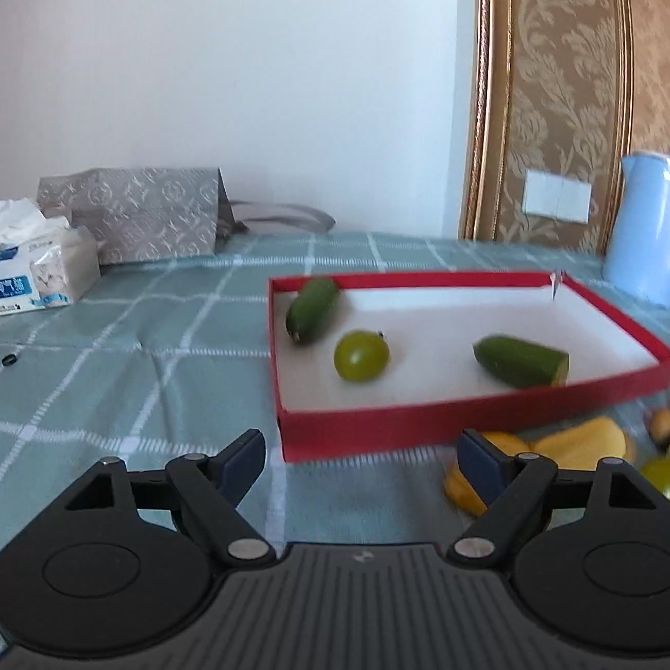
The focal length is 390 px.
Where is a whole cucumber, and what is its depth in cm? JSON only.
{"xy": [314, 310], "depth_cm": 29.0}
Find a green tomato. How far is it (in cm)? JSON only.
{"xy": [362, 357], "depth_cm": 23.6}
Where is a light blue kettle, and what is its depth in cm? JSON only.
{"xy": [660, 237], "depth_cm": 43.9}
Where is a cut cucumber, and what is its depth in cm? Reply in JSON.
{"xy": [521, 361], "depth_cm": 24.1}
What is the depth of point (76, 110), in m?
0.56
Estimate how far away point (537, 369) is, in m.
0.23
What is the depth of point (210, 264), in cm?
45.3
